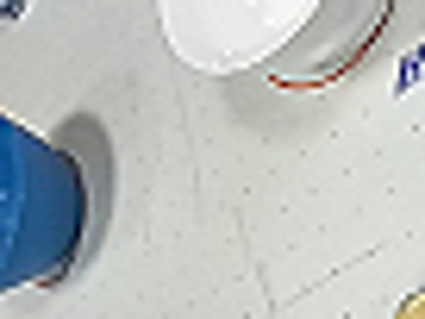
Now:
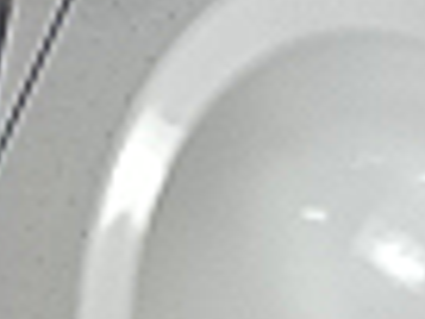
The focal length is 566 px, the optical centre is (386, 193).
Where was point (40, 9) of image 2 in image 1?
out of view
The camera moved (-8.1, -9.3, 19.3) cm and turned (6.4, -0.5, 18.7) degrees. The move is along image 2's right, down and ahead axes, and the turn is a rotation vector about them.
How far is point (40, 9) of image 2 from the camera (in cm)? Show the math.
Match in image 1: out of view, so can't triangulate
Depth by eye ~ 32.7 cm
